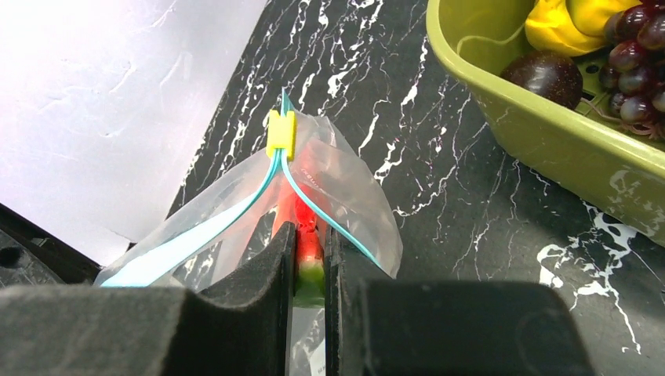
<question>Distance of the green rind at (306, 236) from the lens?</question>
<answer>127 mm</answer>
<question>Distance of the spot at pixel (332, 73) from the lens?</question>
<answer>499 mm</answer>
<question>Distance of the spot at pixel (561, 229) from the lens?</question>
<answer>287 mm</answer>
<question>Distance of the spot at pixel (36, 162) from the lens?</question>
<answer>491 mm</answer>
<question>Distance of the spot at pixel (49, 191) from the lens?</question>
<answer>513 mm</answer>
